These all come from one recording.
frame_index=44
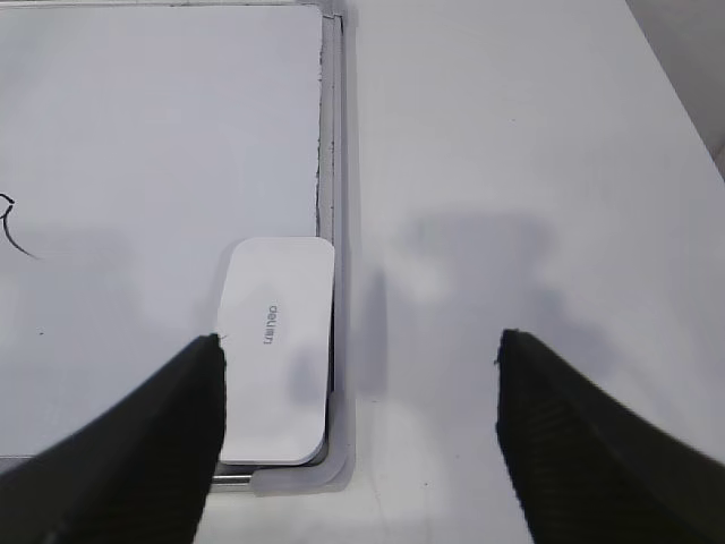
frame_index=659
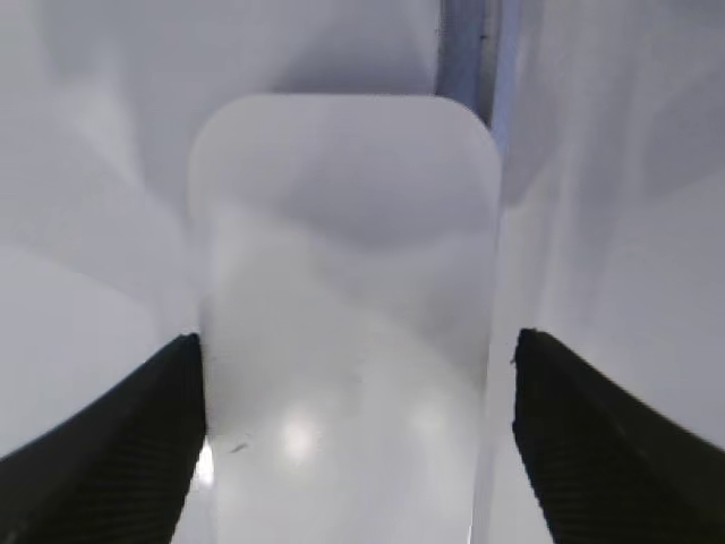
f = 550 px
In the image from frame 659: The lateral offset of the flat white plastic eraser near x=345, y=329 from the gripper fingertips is 0.1 inches left.
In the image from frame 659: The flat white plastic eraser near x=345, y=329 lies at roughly 4.5 inches from the camera.
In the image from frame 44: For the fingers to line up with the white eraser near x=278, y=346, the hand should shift 1.5 inches left.
